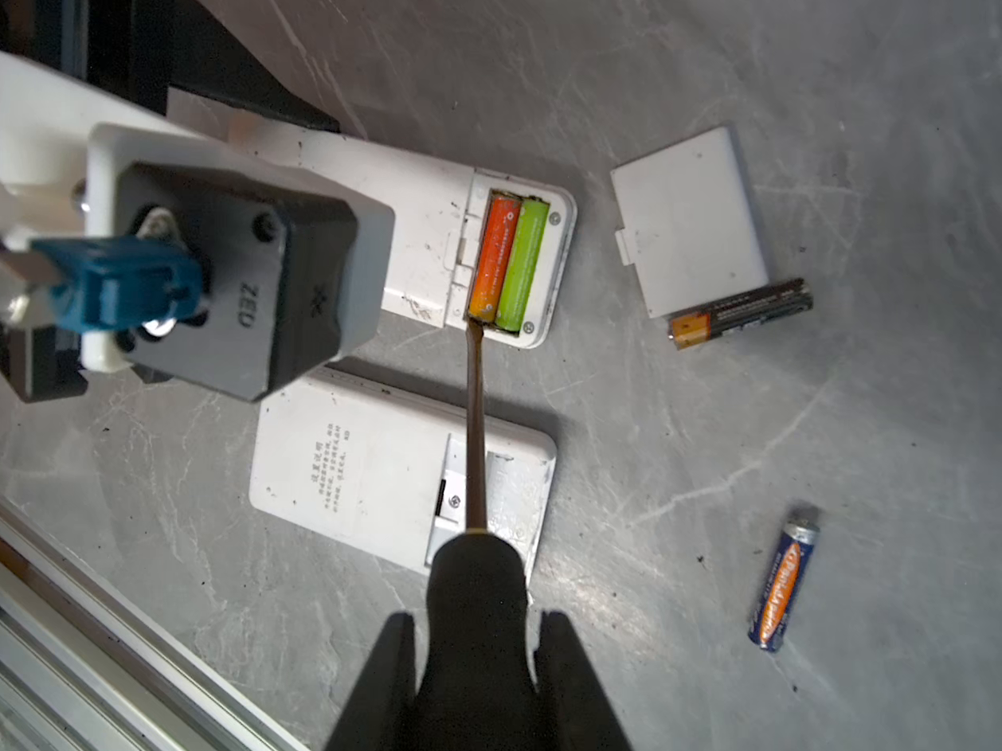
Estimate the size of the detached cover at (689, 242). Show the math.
True size ≈ 5.0 cm
Edges: (665, 148), (706, 303)
Size in pixels = sqrt((706 - 665)^2 + (303 - 148)^2) = 160 px
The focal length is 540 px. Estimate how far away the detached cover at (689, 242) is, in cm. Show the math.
Depth = focal length * true size / size in pixels = 540 * 5.0 / 160 = 16.9 cm
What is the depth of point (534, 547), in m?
0.198
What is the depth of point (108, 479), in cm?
27.1
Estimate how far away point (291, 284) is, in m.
0.082
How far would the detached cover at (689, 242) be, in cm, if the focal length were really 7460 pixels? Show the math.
Depth = focal length * true size / size in pixels = 7460 * 5.0 / 160 = 233.1 cm
